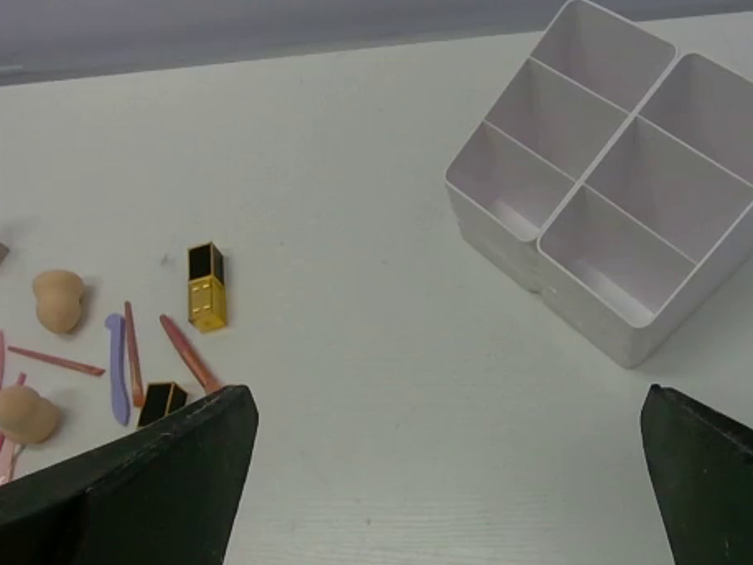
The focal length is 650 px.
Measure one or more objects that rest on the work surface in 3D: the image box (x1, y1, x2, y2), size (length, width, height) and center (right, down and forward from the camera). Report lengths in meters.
- yellow and black box: [188, 242, 227, 333]; [0.072, 0.027, 0.022]; [-0.139, 0.006, 0.555] m
- beige round makeup sponge: [33, 270, 86, 334]; [0.049, 0.032, 0.035]; [-0.266, 0.021, 0.579] m

